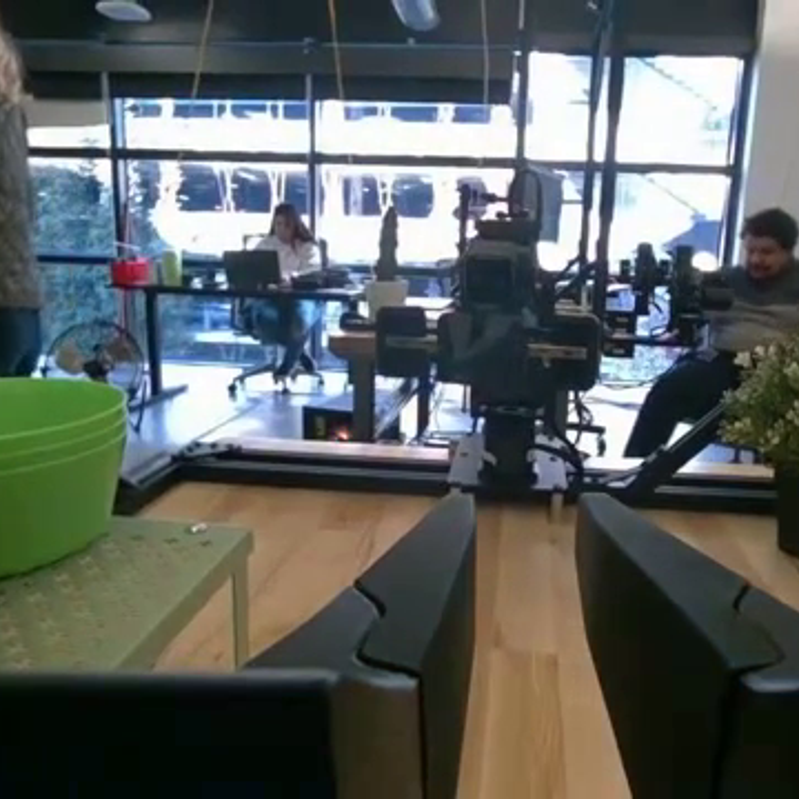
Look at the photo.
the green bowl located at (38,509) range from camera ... 28.2 centimetres
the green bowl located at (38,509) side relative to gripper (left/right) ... Left
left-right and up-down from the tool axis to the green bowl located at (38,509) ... 17.9 centimetres left, 7.9 centimetres down
